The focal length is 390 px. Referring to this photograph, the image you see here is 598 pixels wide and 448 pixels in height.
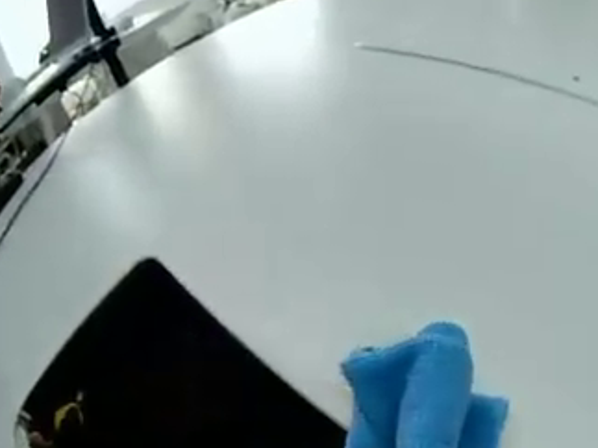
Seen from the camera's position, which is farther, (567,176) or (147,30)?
(147,30)

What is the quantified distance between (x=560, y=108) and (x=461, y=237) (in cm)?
16.2

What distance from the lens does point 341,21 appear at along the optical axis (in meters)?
0.526

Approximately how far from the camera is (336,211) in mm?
220

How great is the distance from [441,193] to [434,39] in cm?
27.1

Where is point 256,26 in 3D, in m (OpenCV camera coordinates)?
(-0.097, -0.358, 0.649)

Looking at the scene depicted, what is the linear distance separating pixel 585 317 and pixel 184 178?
286mm

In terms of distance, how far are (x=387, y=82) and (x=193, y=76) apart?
31.0 centimetres

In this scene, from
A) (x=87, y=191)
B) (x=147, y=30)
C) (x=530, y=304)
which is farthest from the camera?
(x=147, y=30)

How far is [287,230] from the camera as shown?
0.221 meters

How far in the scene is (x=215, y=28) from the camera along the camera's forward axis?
447.7cm

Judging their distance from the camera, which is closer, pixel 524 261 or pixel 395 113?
pixel 524 261

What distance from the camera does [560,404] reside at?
0.109 metres

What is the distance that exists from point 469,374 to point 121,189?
1.084 feet

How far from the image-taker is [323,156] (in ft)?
0.866

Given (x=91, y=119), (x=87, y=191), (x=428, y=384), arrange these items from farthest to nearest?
(x=91, y=119), (x=87, y=191), (x=428, y=384)

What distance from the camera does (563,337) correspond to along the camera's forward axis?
12.6 centimetres

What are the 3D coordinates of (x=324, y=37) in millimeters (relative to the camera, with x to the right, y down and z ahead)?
(20, -245, 475)

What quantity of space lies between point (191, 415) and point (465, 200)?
0.571 ft

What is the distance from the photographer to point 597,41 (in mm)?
331

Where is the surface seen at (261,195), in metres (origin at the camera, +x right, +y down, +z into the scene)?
(-0.024, -0.019, 0.253)

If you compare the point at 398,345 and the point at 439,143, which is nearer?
the point at 398,345

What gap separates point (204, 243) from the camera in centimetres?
23.8
